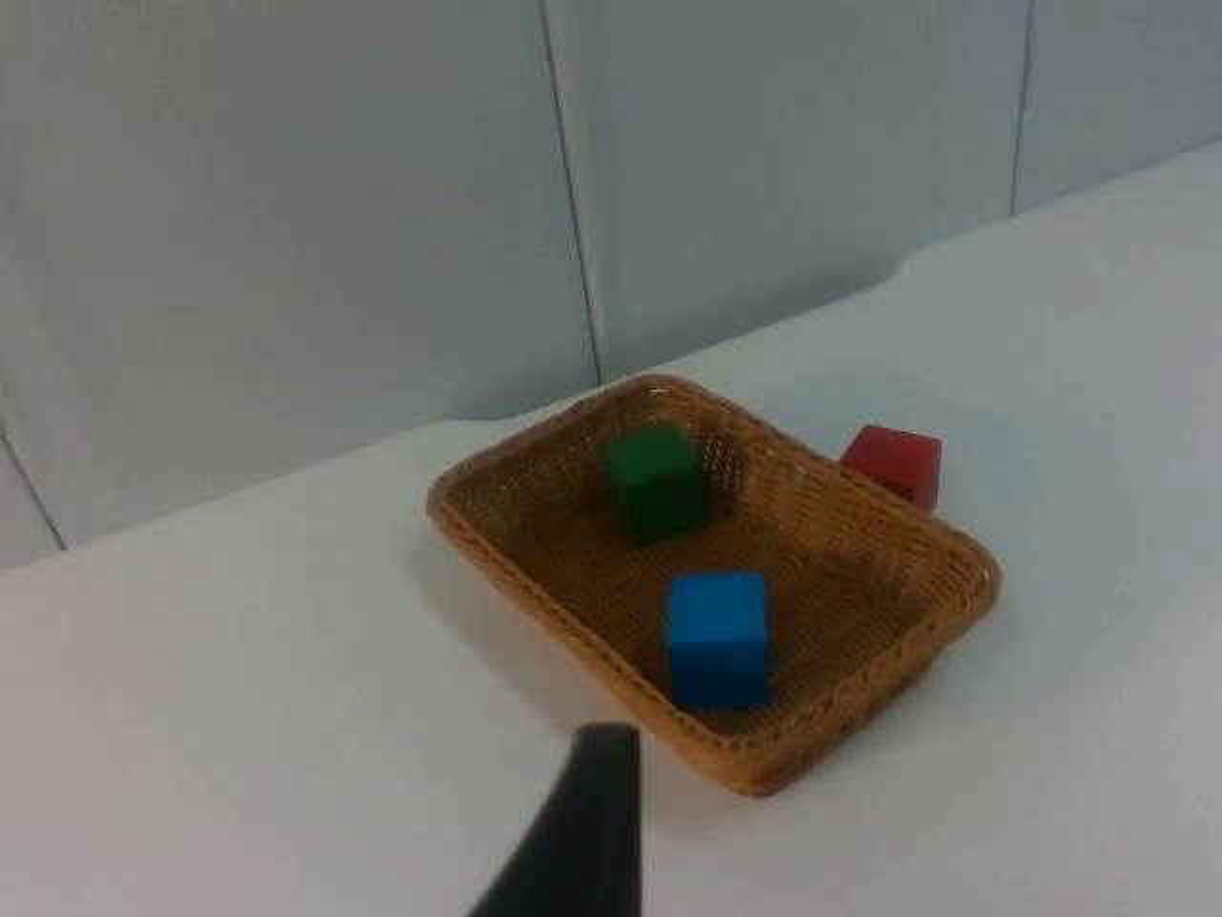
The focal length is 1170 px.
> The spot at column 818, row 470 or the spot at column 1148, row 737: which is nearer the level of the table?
The spot at column 1148, row 737.
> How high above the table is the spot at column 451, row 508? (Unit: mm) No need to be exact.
65 millimetres.
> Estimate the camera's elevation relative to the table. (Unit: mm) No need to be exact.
472 millimetres.
